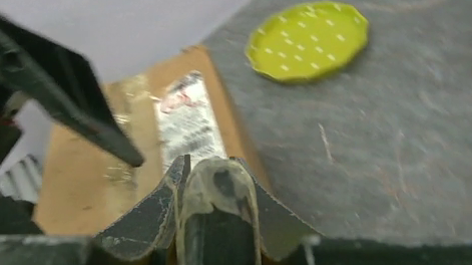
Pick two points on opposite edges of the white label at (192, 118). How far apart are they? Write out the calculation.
Actual size ~ 5.1 cm
Opposite edges: (159, 129), (213, 113)
Apparent size = sqrt((213 - 159)**2 + (129 - 113)**2) = 56 px
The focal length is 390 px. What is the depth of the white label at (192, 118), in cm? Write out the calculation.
Depth = focal length * actual size / apparent size = 390 * 5.1 / 56 = 35.5 cm
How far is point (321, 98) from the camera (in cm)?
56.6
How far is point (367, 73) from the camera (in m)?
0.566
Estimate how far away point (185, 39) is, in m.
0.862
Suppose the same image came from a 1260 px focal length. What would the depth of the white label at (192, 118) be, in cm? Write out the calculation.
Depth = focal length * actual size / apparent size = 1260 * 5.1 / 56 = 114.8 cm
